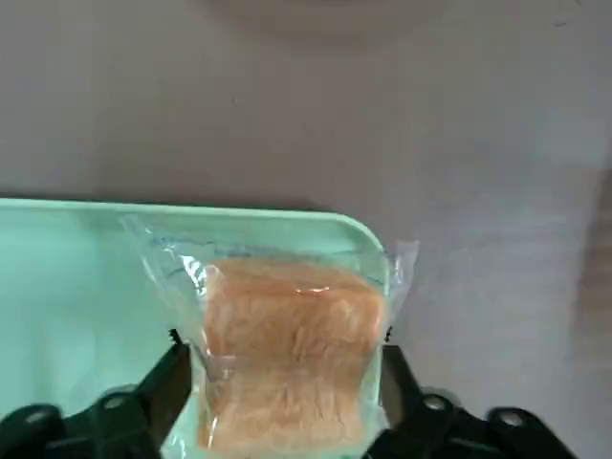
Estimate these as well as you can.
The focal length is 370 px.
The point at (138, 91) lies at roughly 16.3 cm from the camera.
Of the point at (78, 441) and the point at (591, 332), nearest the camera position is the point at (78, 441).
In the real scene, the point at (138, 91) and the point at (92, 411) are separated by 13.0 cm, point to point.
The z-distance from the camera to the point at (290, 91) is 17.7 cm.
The distance between the lens and the point at (92, 411) is 9.6 cm.
Of the point at (41, 190) and the point at (438, 168), the one farther from the camera is the point at (438, 168).
